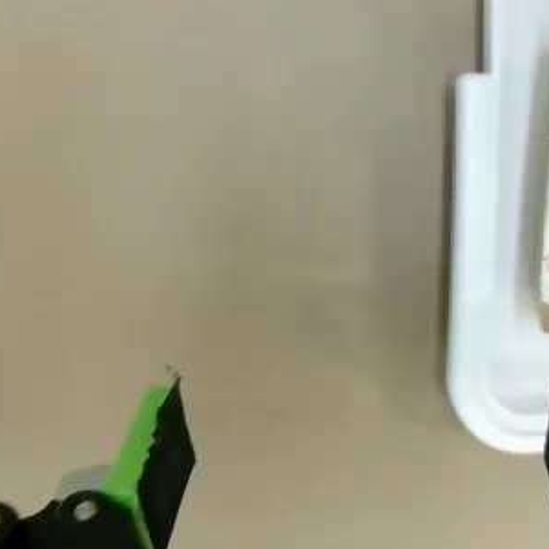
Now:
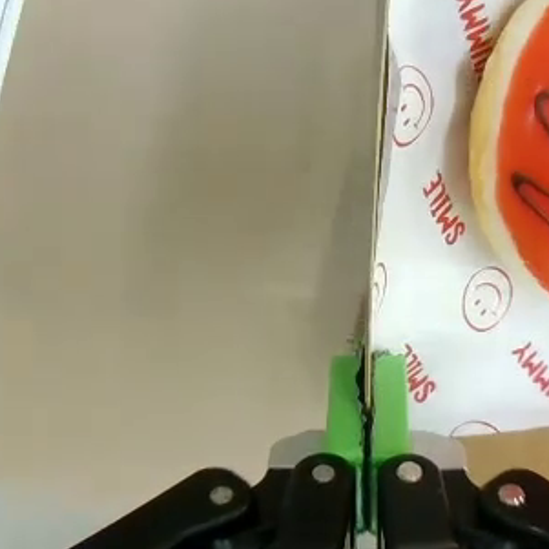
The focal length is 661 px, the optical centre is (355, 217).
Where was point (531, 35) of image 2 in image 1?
moved
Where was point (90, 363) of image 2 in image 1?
[94, 404]
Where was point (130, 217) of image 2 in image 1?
[98, 215]
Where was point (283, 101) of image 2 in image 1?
[258, 23]
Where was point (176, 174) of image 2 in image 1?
[141, 147]
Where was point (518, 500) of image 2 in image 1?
on the gripper
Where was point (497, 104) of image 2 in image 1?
moved
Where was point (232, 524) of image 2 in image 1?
on the gripper
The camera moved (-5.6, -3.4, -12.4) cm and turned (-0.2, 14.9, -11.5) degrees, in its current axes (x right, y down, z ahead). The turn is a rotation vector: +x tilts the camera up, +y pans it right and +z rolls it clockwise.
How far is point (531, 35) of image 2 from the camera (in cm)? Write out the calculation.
Same point in image 1: it moved, so can't triangulate
Estimated depth ≈ 14.7 cm
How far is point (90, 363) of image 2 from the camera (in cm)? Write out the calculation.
Same point in image 1: (94, 404)
Lens distortion: too large to triangulate
Estimated depth ≈ 38.6 cm
